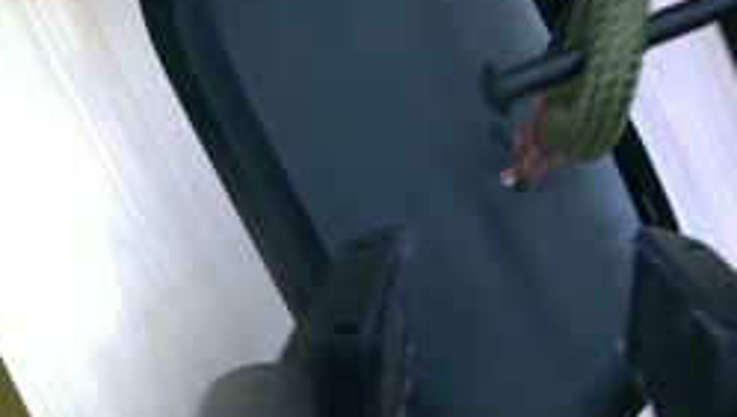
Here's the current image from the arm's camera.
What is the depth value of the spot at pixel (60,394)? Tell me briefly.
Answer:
The camera is 31.1 cm from the spot at pixel (60,394).
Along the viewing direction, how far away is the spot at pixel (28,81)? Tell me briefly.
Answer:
That's 31.2 cm.
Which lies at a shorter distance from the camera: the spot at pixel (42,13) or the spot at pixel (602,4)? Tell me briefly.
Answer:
The spot at pixel (602,4) sits closer.
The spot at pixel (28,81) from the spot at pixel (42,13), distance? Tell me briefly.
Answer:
Estimated: 3.1 cm.
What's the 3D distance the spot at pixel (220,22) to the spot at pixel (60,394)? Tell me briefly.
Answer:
It's about 18.3 cm.
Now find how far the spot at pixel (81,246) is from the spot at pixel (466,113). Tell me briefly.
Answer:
Close to 18.2 cm.
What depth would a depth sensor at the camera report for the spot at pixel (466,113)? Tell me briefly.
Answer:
Looks like 27.9 cm.
